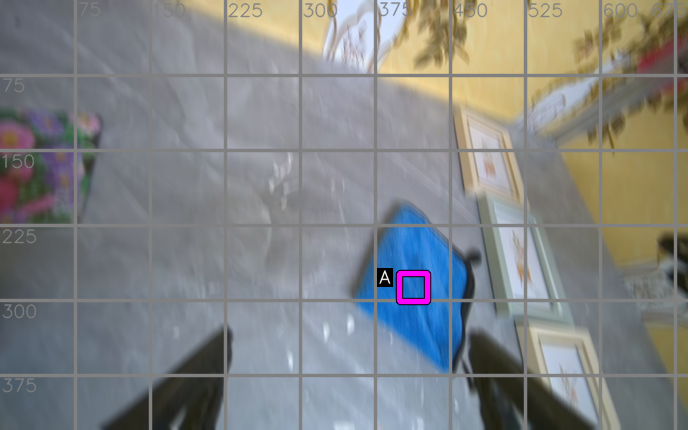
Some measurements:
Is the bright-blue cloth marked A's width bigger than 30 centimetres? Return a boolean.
False

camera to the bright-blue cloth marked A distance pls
30 centimetres.

